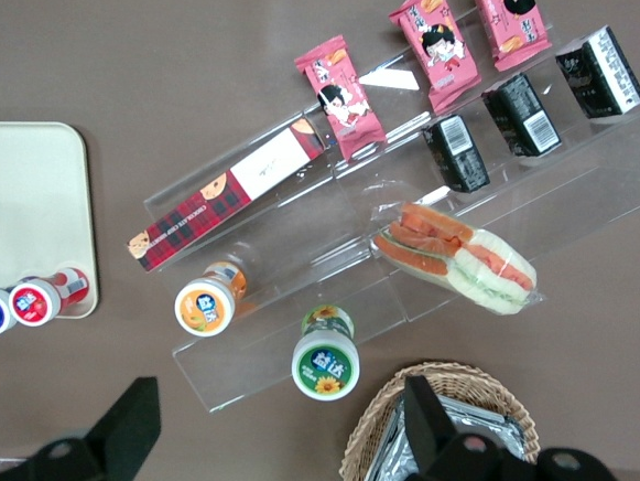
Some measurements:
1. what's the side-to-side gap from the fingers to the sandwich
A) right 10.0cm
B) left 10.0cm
A
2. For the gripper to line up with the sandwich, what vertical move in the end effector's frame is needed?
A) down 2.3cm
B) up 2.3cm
B
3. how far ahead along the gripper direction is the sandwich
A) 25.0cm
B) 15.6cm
B
